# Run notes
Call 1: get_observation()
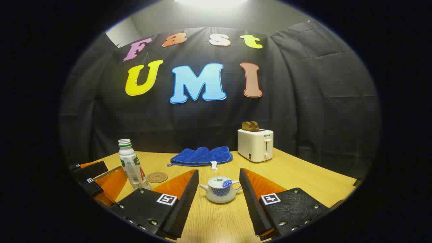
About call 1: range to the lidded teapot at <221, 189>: 0.21 metres
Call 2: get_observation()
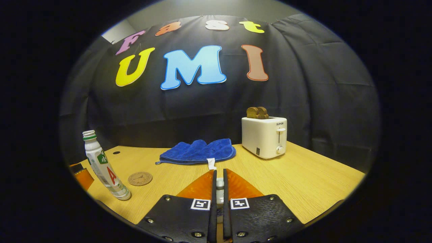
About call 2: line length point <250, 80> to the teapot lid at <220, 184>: 0.67 metres
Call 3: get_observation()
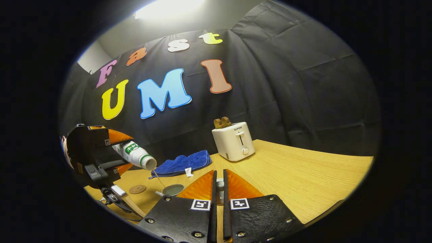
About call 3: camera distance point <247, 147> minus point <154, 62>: -0.22 metres
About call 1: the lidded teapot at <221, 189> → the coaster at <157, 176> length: 0.28 metres
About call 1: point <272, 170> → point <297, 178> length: 0.13 metres
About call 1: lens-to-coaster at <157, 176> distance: 0.33 metres
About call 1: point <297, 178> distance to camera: 0.25 metres
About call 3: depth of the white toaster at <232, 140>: 0.43 metres
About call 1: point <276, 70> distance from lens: 0.77 metres
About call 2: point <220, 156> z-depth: 0.40 metres
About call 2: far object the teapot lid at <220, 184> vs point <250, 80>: Point <250, 80>
